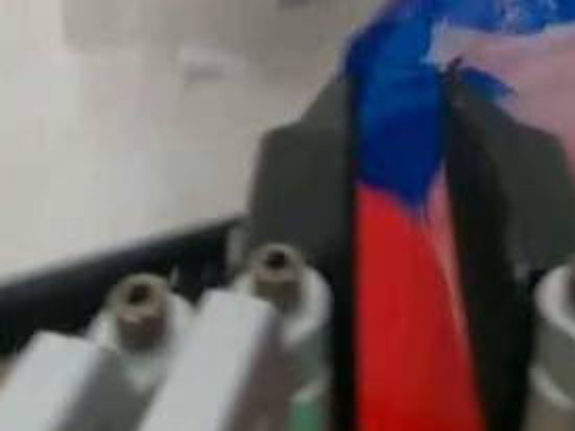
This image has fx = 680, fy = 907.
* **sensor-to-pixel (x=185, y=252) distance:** 47.9 cm
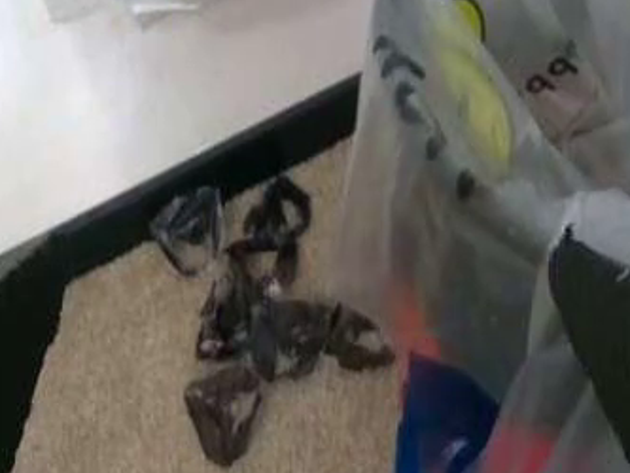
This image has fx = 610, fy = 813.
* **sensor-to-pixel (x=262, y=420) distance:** 46.7 cm
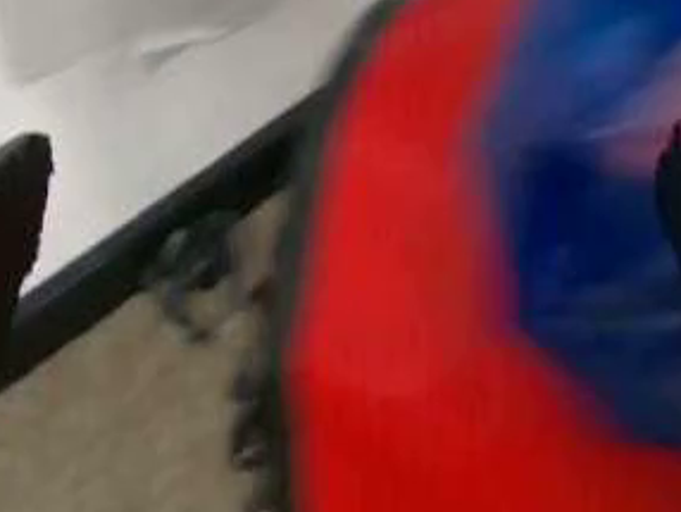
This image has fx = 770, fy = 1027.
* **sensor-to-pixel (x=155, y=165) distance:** 46.5 cm
